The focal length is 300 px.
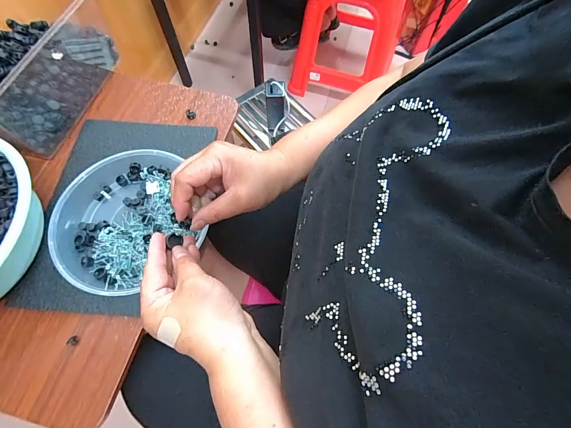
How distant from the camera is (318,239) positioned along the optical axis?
217 mm

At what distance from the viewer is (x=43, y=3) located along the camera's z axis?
61.8cm

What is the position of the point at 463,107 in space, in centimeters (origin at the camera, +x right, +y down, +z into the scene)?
(12.0, -7.1, 19.7)

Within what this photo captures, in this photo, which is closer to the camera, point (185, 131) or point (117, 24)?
point (185, 131)

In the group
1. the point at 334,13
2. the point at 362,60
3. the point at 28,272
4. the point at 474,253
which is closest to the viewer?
the point at 474,253

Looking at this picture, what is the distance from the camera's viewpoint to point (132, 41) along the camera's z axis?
1.210 m

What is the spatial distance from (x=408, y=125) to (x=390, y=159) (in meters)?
0.030

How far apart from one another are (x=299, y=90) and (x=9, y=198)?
1.107m

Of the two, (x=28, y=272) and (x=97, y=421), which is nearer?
(x=97, y=421)

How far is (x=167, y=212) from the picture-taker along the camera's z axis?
47.2 cm

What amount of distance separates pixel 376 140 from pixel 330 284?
0.110 meters

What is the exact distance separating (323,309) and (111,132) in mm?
559

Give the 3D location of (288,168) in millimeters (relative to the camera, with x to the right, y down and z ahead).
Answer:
(4, -48, 311)

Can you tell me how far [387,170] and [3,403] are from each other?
0.564 m

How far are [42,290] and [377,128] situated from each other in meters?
0.518

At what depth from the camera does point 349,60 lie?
144.1cm

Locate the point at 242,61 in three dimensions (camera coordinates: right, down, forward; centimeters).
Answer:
(-20.3, -71.5, 138.1)

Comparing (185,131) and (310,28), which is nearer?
(185,131)

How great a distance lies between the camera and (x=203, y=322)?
0.234m

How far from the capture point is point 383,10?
0.998 metres

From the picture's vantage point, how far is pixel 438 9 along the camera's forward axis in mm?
1368

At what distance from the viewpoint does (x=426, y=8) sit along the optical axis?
1.470 m

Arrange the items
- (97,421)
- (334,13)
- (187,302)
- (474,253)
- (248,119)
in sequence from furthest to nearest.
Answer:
(334,13), (248,119), (97,421), (187,302), (474,253)
